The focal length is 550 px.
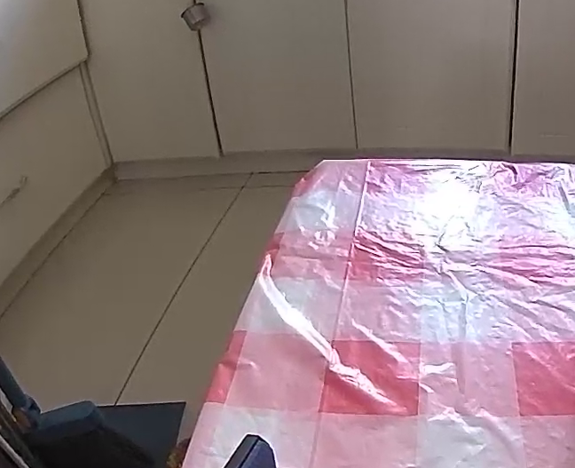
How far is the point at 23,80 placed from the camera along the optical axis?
117.2cm

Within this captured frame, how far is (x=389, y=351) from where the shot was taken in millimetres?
318

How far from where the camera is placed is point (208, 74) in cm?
134.4

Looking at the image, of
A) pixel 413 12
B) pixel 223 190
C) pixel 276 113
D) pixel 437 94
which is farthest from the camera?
pixel 223 190

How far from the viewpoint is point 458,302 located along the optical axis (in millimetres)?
343

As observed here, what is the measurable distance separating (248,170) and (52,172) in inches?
21.22

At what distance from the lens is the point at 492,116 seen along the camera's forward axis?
1.19 metres

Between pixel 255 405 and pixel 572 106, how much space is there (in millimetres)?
1108

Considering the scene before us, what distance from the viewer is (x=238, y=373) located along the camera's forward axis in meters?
0.32

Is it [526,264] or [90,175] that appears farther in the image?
[90,175]

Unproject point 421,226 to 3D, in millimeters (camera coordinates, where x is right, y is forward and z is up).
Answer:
(103, 416, 6)

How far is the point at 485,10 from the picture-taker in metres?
1.05

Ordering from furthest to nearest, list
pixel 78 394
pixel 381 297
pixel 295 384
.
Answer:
pixel 78 394 > pixel 381 297 > pixel 295 384

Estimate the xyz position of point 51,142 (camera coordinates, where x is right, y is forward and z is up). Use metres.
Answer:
(-0.631, 1.331, 0.245)

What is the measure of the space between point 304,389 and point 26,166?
3.894ft

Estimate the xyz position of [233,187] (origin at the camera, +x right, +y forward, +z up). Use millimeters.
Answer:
(-147, 1467, 124)

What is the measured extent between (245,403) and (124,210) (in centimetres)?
127.0

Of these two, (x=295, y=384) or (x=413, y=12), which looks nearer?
(x=295, y=384)

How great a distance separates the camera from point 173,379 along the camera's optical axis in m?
0.95

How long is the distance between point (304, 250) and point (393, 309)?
9.3 cm

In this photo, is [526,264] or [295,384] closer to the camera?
[295,384]

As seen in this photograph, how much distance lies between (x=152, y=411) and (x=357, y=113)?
822 mm

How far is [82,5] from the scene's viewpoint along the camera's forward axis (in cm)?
131.5
